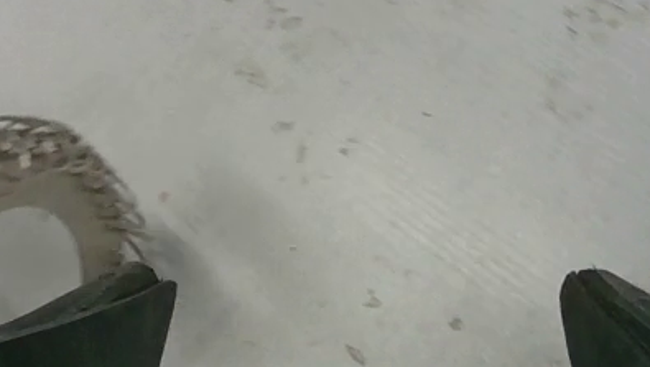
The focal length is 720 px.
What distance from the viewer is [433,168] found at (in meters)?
0.321

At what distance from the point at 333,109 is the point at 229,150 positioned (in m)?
0.054

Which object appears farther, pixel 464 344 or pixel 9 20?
pixel 9 20

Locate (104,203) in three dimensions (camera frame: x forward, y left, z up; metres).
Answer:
(0.259, 0.077, -0.007)

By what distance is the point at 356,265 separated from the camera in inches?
12.48

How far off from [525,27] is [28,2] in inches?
10.75

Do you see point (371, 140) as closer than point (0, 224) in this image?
Yes

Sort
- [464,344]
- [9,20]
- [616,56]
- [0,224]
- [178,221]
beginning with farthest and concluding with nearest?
[9,20]
[0,224]
[178,221]
[616,56]
[464,344]

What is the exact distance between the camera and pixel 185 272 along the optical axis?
33.7 cm

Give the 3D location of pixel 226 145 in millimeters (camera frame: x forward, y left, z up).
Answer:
(352, 47, 18)

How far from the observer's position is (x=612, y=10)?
32.2cm

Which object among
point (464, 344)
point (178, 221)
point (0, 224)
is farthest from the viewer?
point (0, 224)

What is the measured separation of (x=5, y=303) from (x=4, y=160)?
0.519 ft

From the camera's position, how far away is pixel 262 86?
1.170 feet

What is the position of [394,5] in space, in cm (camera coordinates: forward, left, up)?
(35.2, -3.5, 8.8)

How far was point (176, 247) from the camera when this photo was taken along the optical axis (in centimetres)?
34.2

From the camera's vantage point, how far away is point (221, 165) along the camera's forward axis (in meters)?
0.349

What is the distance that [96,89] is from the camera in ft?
1.251

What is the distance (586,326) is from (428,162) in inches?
7.81

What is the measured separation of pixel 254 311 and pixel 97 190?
99 mm

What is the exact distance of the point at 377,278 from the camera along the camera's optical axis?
1.026 feet

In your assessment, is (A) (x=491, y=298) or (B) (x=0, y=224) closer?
(A) (x=491, y=298)

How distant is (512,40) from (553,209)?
0.084 meters
